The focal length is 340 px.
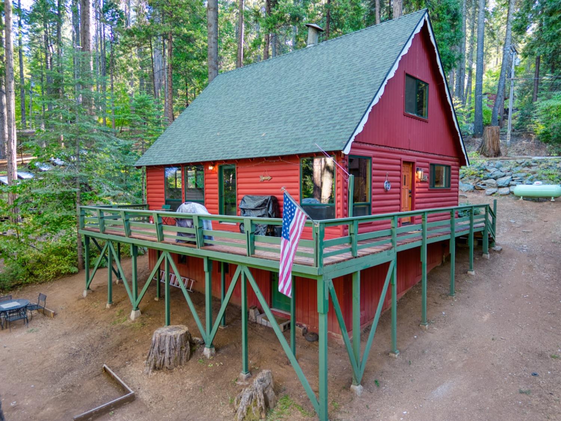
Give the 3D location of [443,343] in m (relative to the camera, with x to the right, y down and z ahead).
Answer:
(3.96, 3.23, 8.20)

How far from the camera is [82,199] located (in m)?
14.2

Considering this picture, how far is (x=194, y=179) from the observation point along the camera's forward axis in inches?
467

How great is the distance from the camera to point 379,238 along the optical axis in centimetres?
886

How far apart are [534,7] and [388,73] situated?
21.6 m

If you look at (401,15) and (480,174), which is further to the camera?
(480,174)

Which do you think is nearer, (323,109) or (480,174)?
(323,109)

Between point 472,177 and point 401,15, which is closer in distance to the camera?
point 401,15

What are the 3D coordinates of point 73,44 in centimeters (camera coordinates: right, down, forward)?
(-2023, -1620, 3294)

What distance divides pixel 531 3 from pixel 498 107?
21.8 ft

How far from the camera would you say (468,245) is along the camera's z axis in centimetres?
1327

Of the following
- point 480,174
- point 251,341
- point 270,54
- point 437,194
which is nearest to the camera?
point 251,341

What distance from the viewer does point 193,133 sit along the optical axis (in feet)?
42.2

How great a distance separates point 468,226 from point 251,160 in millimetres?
7939

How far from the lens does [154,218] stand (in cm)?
920

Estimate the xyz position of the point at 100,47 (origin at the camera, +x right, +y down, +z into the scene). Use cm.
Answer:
(-1984, -1792, 3712)

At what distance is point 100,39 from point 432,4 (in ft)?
111

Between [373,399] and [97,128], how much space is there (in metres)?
13.3

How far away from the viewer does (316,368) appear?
7.55 metres

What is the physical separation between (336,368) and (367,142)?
5523 millimetres

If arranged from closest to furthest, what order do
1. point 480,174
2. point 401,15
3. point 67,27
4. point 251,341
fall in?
point 251,341, point 401,15, point 480,174, point 67,27

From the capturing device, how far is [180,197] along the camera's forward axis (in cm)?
1242

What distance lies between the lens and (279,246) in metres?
7.35
